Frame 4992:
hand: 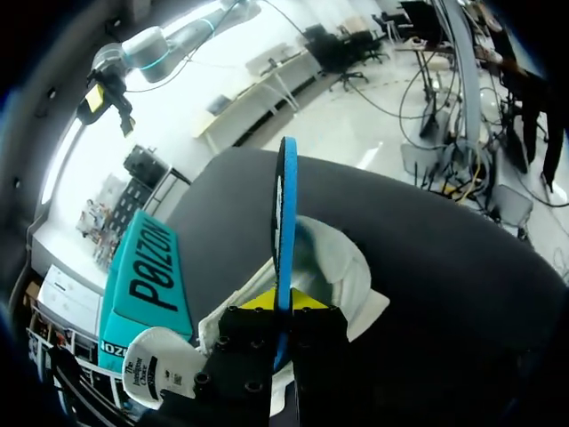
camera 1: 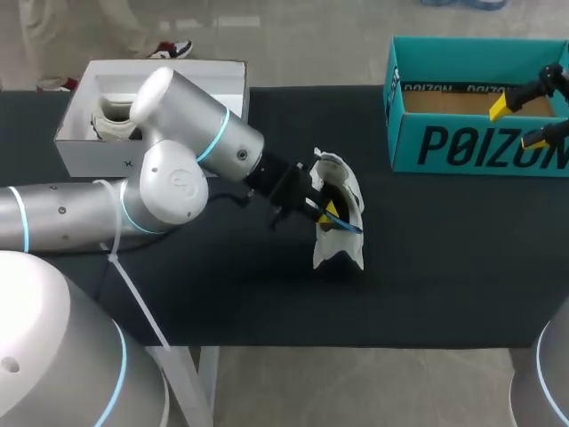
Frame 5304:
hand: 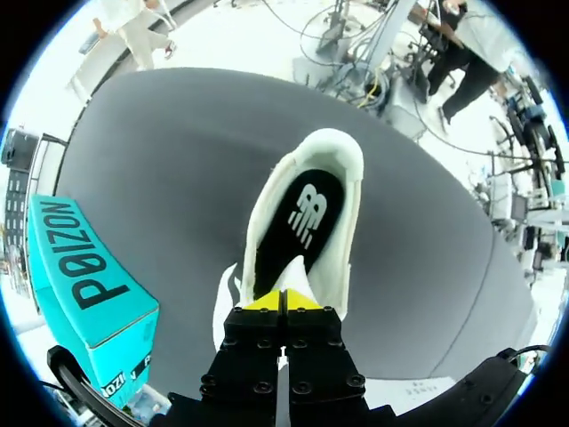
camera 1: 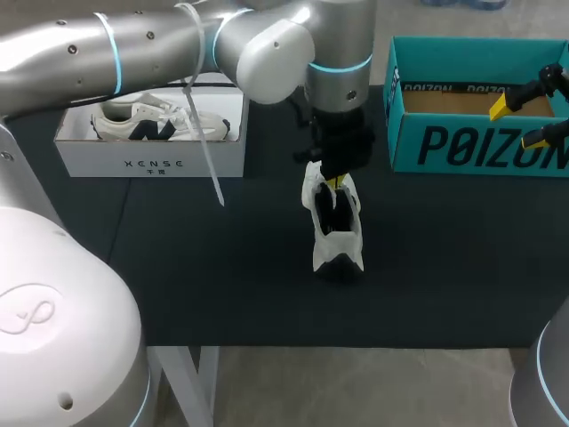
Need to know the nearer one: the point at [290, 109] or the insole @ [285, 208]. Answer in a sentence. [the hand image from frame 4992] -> The insole @ [285, 208] is nearer.
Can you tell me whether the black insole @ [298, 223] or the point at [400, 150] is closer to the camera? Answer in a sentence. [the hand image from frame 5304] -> The closer one is the black insole @ [298, 223].
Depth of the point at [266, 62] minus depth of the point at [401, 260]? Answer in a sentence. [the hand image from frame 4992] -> It's 2.22 m deeper.
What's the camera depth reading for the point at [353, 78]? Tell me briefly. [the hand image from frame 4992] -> Roughly 2.29 m.
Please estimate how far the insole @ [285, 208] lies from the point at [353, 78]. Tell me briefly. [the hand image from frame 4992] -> Just about 3.36 m.
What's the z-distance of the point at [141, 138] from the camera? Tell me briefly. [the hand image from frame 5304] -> About 0.24 m from the camera.
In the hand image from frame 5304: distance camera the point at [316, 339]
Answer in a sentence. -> The camera is 0.07 m from the point at [316, 339].
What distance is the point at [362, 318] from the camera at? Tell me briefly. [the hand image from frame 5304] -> Roughly 0.22 m.
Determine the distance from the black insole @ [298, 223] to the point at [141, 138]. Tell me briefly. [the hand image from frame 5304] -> ~0.31 m
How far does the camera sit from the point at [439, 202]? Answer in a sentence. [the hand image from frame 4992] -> I'd estimate 0.17 m.
